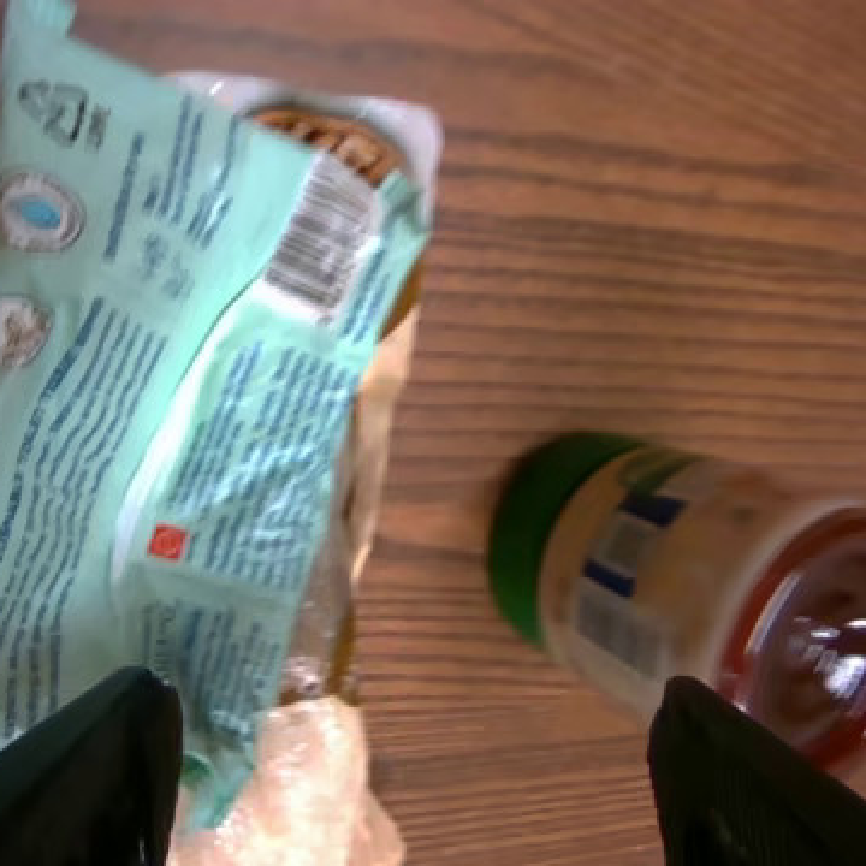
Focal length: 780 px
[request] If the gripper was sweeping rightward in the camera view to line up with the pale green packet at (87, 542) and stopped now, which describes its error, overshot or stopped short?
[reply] overshot
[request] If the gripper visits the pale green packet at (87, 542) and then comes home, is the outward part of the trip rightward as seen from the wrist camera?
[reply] no
